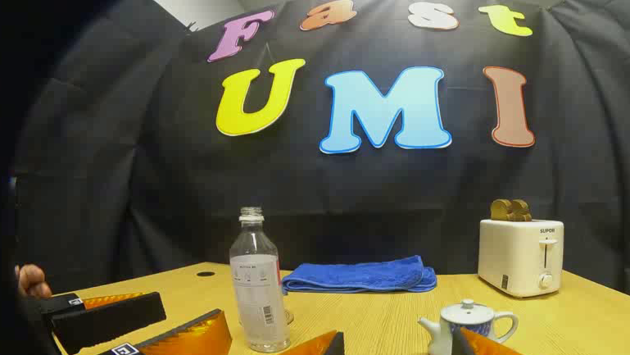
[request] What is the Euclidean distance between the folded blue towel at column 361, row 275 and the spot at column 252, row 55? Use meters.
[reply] Approx. 0.96 m
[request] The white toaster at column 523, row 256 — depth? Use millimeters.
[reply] Approx. 333 mm
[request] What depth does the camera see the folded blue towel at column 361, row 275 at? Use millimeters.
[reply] Approx. 536 mm
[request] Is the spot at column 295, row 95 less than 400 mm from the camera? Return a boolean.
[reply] False
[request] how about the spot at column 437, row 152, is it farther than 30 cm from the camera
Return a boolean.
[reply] True
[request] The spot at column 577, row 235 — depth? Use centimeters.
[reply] Approx. 44 cm
